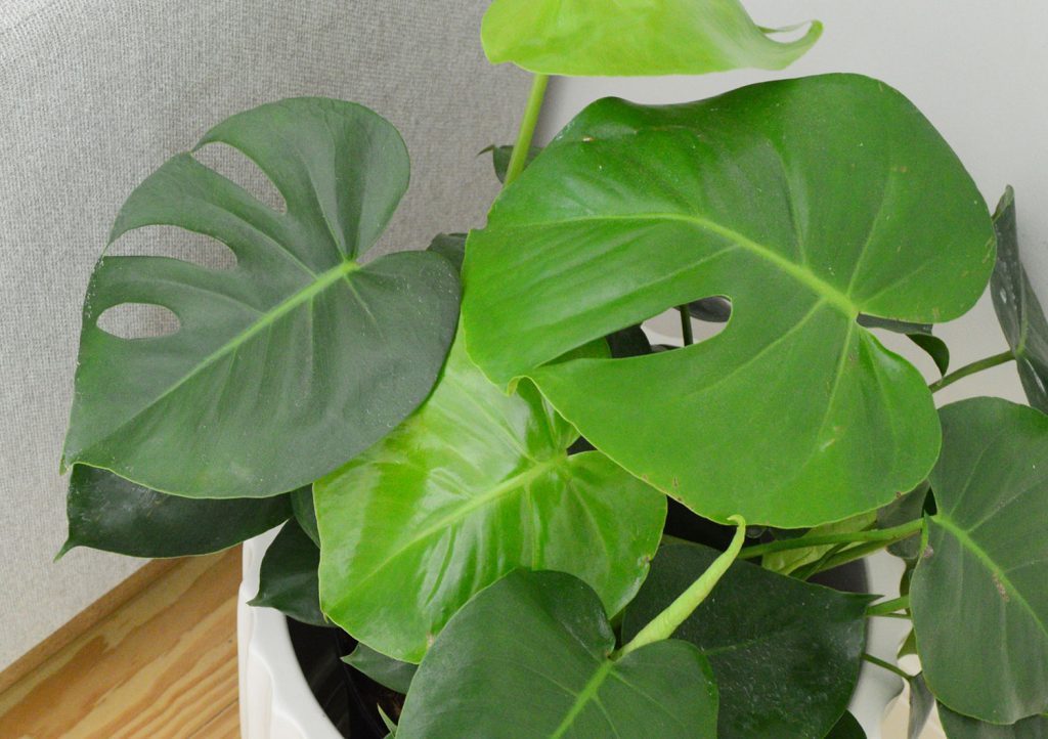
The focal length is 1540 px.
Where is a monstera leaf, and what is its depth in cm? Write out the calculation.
Position in the image: (786, 279)
Edges: (468, 285), (978, 293)
Apparent size = sqrt((978 - 468)**2 + (293 - 285)**2) = 510 px
Physical size ~ 19.9 cm
Depth = focal length * physical size / apparent size = 1540 * 19.9 / 510 = 60.1 cm
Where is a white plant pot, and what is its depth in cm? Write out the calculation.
Position in the image: (305, 714)
Edges: (243, 667), (891, 652)
Apparent size = sqrt((891 - 243)**2 + (667 - 652)**2) = 648 px
Physical size ~ 29.1 cm
Depth = focal length * physical size / apparent size = 1540 * 29.1 / 648 = 69.2 cm
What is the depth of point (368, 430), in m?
0.611
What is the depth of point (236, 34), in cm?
77.1
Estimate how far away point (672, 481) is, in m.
0.556
